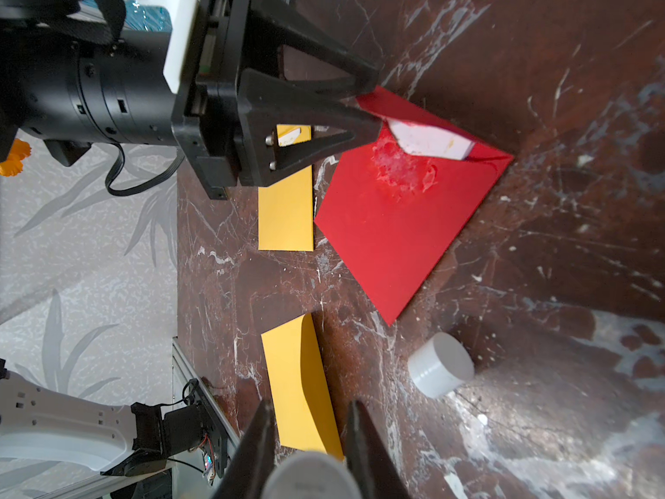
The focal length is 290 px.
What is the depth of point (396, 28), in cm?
18.7
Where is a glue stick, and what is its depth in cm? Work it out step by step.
Pixel: (308, 479)
Edge pixels: (268, 477), (353, 477)
Size in pixels = 353 - 268 = 85 px
Physical size: about 1.9 cm
Distance = focal length * physical size / size in pixels = 290 * 1.9 / 85 = 6.5 cm
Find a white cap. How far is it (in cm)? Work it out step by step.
Pixel: (440, 365)
Edge pixels: (415, 384), (464, 348)
Size in pixels = sqrt((464 - 415)^2 + (384 - 348)^2) = 61 px
Physical size: about 3.1 cm
Distance = focal length * physical size / size in pixels = 290 * 3.1 / 61 = 14.7 cm
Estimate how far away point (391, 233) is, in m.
0.190
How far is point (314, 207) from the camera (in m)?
0.262
